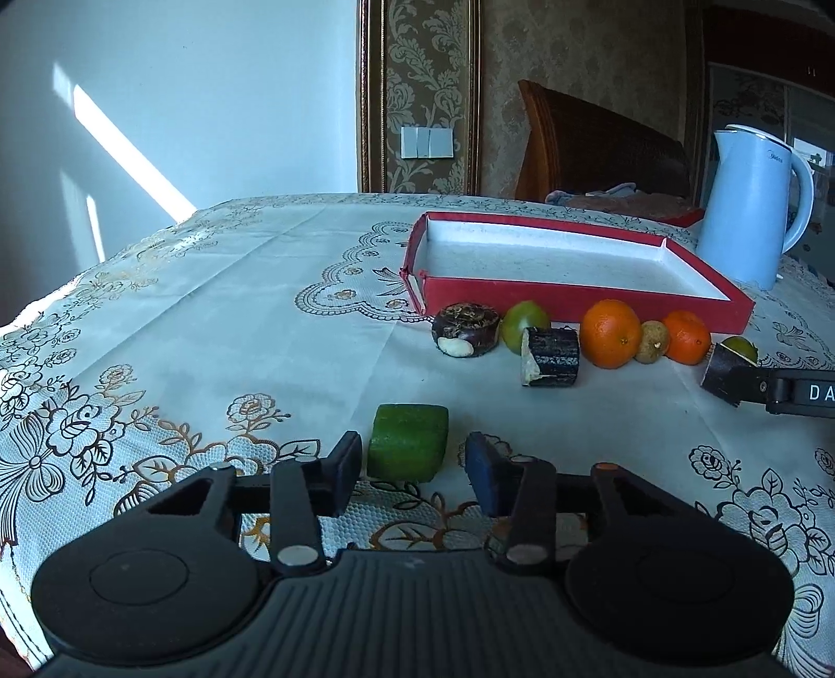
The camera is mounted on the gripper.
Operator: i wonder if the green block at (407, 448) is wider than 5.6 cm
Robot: no
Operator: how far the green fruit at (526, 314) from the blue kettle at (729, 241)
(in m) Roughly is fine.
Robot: Estimated: 0.44 m.
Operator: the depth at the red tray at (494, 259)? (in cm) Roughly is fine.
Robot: Depth: 39 cm.
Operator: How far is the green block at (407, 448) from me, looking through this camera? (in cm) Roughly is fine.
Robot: It's about 15 cm away.
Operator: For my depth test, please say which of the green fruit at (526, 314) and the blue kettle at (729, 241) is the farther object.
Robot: Probably the blue kettle.
